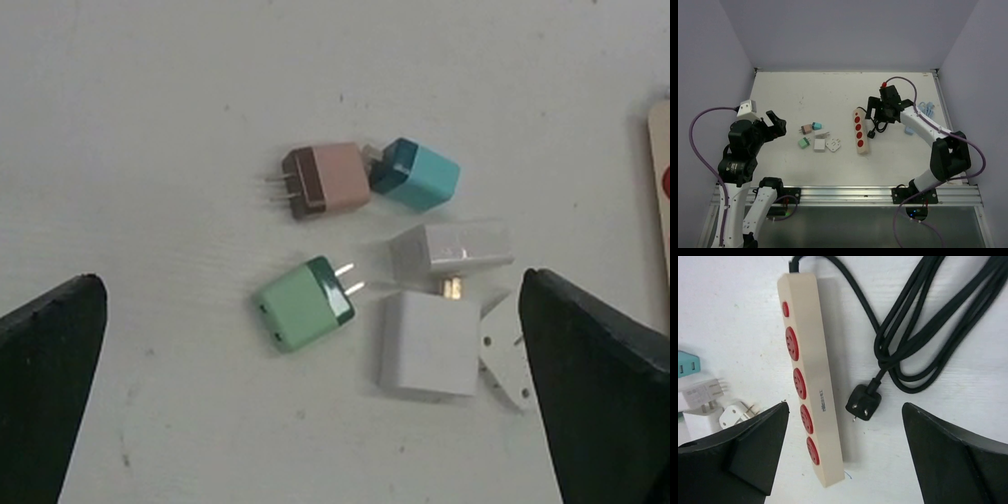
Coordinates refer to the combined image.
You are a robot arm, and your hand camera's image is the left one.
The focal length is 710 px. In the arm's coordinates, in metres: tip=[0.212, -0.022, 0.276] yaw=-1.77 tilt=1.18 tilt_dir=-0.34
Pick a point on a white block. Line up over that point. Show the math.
White block: at (429, 344)
Going straight down, the gripper lands at: (182, 351)
Offset right in the image ≈ 0.138 m
Offset up in the image ≈ 0.004 m
Image right, in the arm's axes = (cos(yaw), sin(yaw)) = (cos(-1.77), sin(-1.77)) = (-0.198, -0.980)
Image up, in the arm's axes = (-sin(yaw), cos(yaw)) = (0.980, -0.198)
Move = offset right · image right + offset up · image up = 0.138 · (-0.198, -0.980) + 0.004 · (0.980, -0.198) = (-0.023, -0.136) m
Goal = tip + move = (0.212, -0.022) + (-0.023, -0.136) = (0.189, -0.158) m
Length of the move = √((-0.023)² + (-0.136)²) = 0.138 m
Lined up before the move (within 0.02 m)? 0.138 ≥ 0.02, so no
